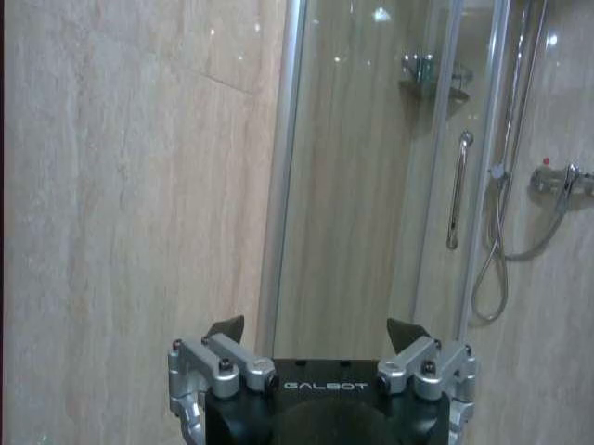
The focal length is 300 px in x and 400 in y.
Judge whether the spot at [432, 351] lies more than 0.2 m away from the camera.
No.
Say the depth of the spot at [561, 266]. Roughly is fine. Answer in a sentence.
The depth of the spot at [561, 266] is 1.02 m.
Give me the range from the camera to the spot at [482, 306]. Roughly is fine. Answer in a sentence.
The image puts the spot at [482, 306] at a depth of 1.14 m.
the depth at the spot at [79, 322]? Roughly is fine. Answer in a sentence.
The depth at the spot at [79, 322] is 0.48 m.
